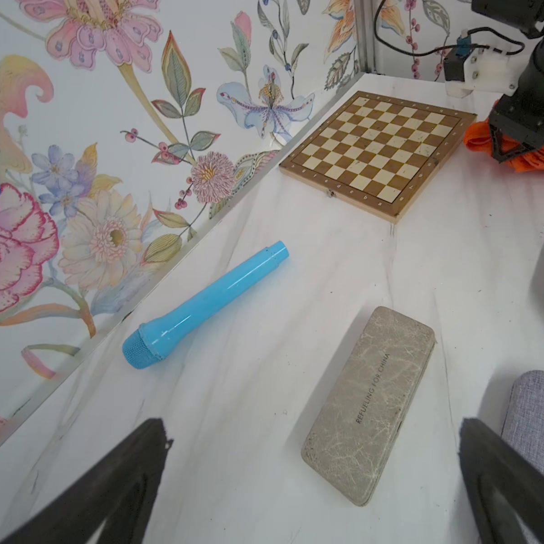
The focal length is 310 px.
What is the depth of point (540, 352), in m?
0.30
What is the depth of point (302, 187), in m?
0.51
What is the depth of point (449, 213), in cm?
41.9
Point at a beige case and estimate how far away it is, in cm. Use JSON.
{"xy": [354, 431], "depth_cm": 27.0}
